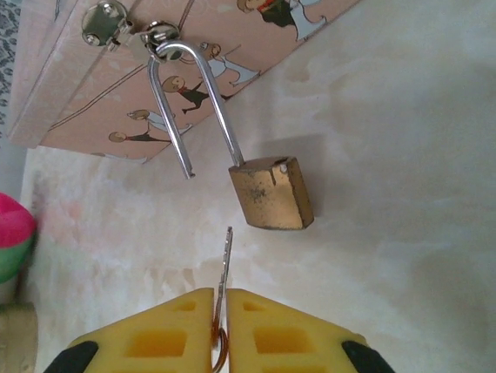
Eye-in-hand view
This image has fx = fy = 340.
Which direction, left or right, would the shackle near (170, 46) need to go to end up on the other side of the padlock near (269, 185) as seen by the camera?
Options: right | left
right
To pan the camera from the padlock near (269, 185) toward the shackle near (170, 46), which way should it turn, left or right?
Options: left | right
left
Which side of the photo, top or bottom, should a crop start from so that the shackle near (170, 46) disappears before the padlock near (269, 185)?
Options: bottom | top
top
